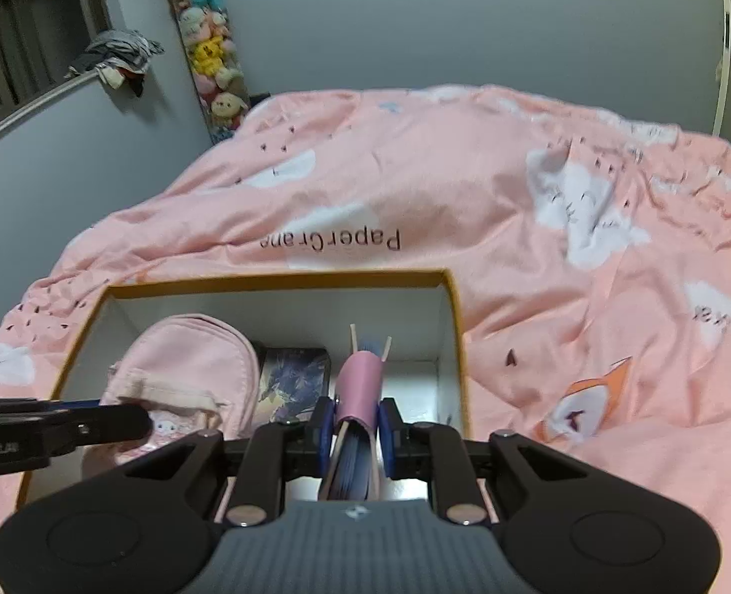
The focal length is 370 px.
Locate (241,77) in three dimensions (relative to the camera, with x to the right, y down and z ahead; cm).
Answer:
(-63.6, -115.9, 164.7)

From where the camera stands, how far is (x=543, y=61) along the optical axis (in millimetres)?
1297

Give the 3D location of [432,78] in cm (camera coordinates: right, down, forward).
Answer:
(31.3, -102.7, 152.7)

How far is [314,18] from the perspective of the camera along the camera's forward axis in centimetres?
141.4

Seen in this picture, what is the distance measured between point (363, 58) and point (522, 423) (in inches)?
70.24

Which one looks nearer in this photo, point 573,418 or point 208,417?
point 208,417

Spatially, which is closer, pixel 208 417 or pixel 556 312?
pixel 208 417

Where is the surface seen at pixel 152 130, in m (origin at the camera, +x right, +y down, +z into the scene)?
(-0.991, -0.798, 1.431)

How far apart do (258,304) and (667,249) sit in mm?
479

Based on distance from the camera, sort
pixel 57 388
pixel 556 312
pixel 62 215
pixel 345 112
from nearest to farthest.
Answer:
pixel 57 388 → pixel 556 312 → pixel 345 112 → pixel 62 215

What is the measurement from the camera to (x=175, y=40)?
4.566ft

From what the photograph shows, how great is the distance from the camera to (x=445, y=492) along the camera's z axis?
2.46 inches

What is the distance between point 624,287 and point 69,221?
63.97 inches

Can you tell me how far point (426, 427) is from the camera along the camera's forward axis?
0.319ft

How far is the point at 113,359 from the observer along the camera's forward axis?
28.4 cm

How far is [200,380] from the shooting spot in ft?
0.60

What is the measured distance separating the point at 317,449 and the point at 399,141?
0.44 metres

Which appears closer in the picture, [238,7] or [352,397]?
[352,397]

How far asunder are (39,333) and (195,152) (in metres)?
1.65

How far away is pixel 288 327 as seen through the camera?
1.008 feet

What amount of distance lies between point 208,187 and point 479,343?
1.668ft

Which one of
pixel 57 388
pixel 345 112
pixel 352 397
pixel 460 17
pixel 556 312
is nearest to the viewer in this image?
pixel 352 397

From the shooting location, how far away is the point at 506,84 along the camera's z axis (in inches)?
56.76
